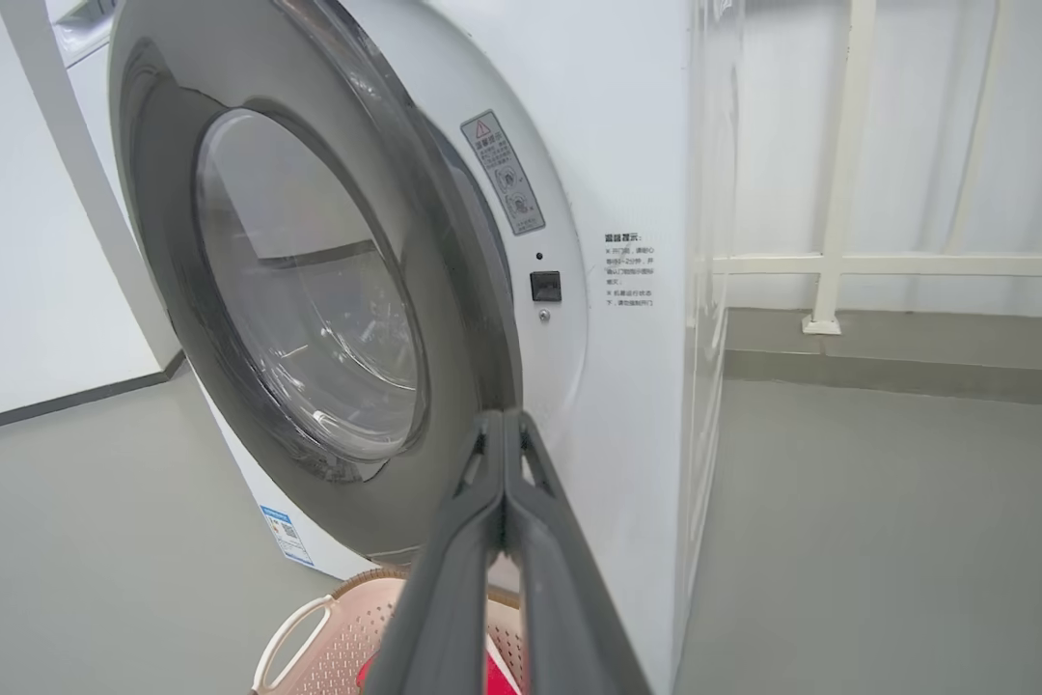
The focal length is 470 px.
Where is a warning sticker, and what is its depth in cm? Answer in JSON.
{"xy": [504, 173], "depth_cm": 30.2}
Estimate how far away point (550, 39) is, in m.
0.248
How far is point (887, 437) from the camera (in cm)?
77.3
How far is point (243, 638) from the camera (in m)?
0.626
